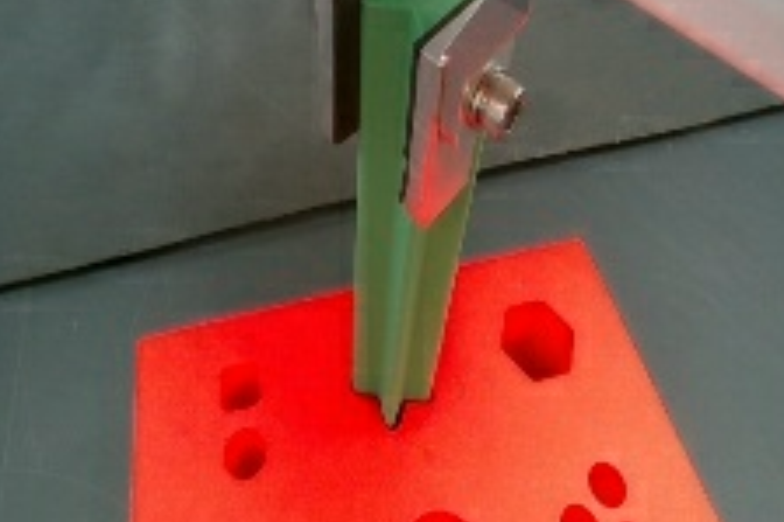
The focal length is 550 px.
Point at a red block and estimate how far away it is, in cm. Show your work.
Pixel: (547, 471)
Edge pixels: (134, 472), (694, 472)
Apparent size = 694 - 134 = 560 px
True size: about 23.3 cm
Distance = focal length * true size / apparent size = 550 * 23.3 / 560 = 22.9 cm
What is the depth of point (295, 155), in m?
0.356
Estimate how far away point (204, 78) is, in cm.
34.1
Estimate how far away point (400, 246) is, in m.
0.163
